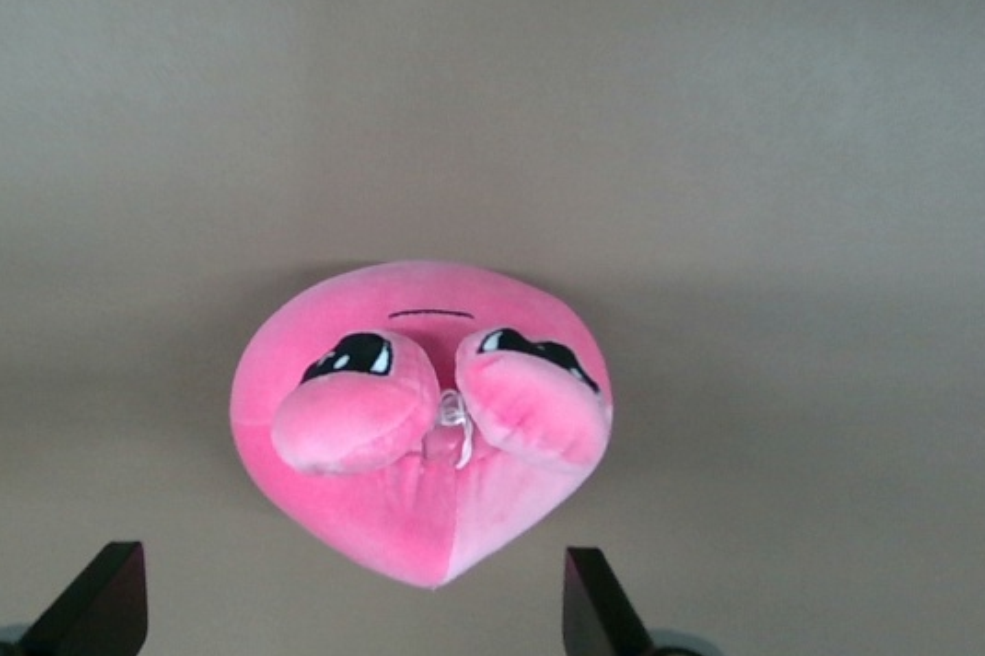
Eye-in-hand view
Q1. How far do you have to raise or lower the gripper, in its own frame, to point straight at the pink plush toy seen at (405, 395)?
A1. Up: 2.5 centimeters

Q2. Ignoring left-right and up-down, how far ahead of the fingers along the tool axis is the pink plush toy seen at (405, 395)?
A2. Approx. 6.0 centimeters

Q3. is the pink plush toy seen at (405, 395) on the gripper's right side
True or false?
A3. True

